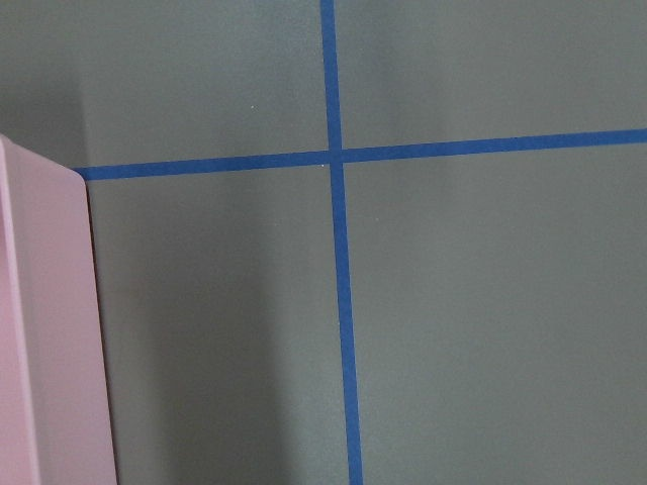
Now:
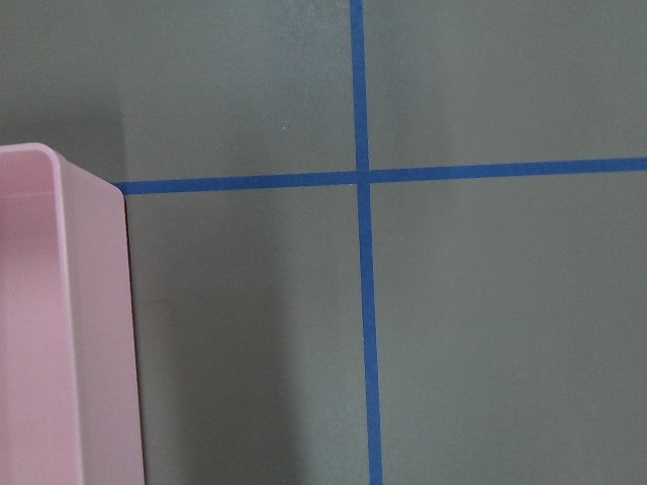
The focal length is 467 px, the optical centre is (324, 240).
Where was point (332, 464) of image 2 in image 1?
[310, 454]
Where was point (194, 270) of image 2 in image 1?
[162, 258]
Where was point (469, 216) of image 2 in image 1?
[447, 196]
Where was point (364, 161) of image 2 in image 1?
[337, 139]
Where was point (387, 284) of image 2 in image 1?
[363, 268]
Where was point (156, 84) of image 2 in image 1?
[115, 63]
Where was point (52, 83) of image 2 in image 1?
[5, 64]
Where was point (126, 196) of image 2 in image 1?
[88, 182]
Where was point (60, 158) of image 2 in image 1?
[5, 141]
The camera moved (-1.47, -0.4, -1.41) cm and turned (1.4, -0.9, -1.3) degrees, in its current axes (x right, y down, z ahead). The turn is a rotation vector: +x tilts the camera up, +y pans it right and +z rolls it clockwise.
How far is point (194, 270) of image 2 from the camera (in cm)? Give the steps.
Match in image 1: (162, 258)
Lens distortion: small
Corrected for the turn = (162, 258) rotated by (-1.4, 0.9, 1.3) degrees = (170, 266)
Disparity in x = 170 - 194 = -24 px
Pixels from centre = 170 - 324 = -154 px
Depth = (focal length * move right - pixels from centre * move ahead) / disparity = (467 * (-1.47) - (-154) * (-1.41)) / (-24) = (-686.49 - 217.14) / (-24) = -903.63 / (-24) = 37.7 cm
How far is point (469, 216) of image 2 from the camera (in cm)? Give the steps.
Match in image 1: (447, 196)
Lens distortion: small
Corrected for the turn = (447, 196) rotated by (-1.4, 0.9, 1.3) degrees = (455, 210)
Disparity in x = 455 - 469 = -14 px
Pixels from centre = 455 - 324 = 131 px
Depth = (focal length * move right - pixels from centre * move ahead) / disparity = (467 * (-1.47) - 131 * (-1.41)) / (-14) = (-686.49 - (-184.71)) / (-14) = -501.78 / (-14) = 35.8 cm
